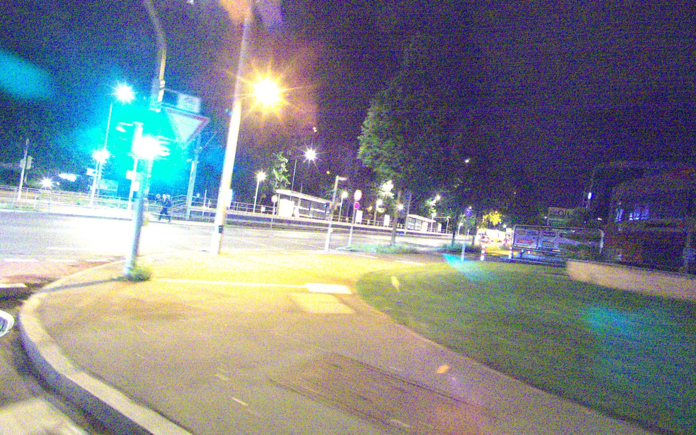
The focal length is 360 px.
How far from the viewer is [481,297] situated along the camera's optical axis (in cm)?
651

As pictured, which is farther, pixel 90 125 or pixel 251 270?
pixel 90 125

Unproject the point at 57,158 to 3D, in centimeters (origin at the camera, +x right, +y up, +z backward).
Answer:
(-3332, 756, -4077)

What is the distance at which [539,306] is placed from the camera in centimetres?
578

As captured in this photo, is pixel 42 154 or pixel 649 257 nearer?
pixel 42 154

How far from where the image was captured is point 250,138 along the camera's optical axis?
181 feet

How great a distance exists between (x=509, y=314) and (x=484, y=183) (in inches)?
1185

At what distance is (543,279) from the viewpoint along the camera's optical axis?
7380 mm

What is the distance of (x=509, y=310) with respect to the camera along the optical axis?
5.69 m

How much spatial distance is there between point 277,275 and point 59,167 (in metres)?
46.7

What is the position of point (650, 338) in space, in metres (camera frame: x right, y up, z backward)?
(3.88, -1.38, -4.62)

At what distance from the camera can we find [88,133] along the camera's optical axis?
1611 inches

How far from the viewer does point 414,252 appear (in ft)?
77.0

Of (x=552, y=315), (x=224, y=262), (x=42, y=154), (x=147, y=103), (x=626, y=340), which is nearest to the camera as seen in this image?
(x=626, y=340)

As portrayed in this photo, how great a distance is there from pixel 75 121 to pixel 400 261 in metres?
43.3

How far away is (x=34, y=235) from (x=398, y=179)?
692 inches

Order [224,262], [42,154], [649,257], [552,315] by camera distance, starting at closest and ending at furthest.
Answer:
[552,315] → [224,262] → [42,154] → [649,257]

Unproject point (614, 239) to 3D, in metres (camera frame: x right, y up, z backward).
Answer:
(40.02, -1.81, -53.96)

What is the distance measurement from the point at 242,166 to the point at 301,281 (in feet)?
187

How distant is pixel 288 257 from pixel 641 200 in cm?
6425

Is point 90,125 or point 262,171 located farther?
point 262,171

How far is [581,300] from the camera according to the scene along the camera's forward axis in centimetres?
587

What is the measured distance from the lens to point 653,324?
4931 millimetres
